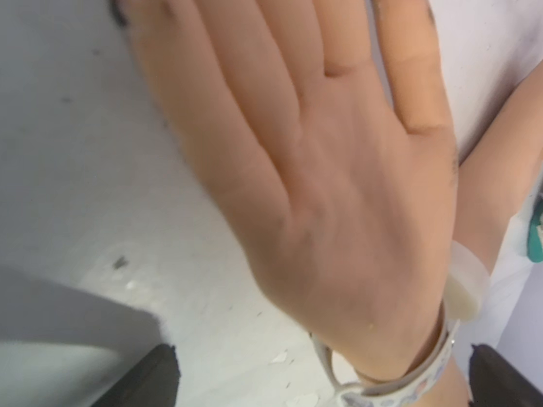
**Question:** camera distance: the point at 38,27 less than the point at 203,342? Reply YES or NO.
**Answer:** YES

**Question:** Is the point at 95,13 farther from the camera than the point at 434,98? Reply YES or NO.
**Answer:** NO

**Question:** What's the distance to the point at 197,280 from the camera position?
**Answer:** 109 mm

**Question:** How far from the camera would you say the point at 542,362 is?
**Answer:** 606 mm

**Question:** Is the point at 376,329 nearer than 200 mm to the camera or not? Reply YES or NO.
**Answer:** YES

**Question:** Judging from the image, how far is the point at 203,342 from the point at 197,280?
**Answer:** 24 mm

